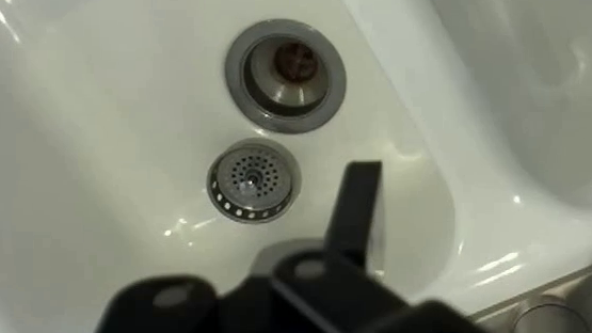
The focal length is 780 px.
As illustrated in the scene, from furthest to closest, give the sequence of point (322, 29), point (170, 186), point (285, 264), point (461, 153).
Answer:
point (170, 186)
point (322, 29)
point (461, 153)
point (285, 264)

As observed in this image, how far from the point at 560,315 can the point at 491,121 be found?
14.3cm

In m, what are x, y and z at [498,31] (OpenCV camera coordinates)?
(0.174, -0.116, 0.655)

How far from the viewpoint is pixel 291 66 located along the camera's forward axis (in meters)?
0.734

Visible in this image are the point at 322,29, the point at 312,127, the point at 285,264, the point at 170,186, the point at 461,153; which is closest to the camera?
the point at 285,264

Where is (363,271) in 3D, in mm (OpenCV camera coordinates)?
(10, 16, 118)

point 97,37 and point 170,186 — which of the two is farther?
point 170,186

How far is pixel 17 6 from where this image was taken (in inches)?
29.67

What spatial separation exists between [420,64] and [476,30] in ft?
0.391

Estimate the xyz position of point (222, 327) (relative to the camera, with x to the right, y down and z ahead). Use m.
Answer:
(-0.010, 0.022, 0.117)

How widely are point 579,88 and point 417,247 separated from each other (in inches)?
8.04

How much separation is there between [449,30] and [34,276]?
40.2 cm

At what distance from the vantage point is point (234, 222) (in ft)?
2.605

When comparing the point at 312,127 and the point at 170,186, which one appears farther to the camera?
the point at 170,186

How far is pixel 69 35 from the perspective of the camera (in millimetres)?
758

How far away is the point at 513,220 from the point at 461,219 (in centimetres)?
3.9

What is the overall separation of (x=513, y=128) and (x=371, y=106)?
0.183 m

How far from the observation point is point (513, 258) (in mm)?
556

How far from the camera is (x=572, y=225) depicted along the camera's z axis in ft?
1.764

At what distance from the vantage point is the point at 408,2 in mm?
510

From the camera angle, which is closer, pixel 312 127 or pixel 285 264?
pixel 285 264

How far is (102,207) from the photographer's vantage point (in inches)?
31.39

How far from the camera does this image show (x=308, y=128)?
75.4 centimetres
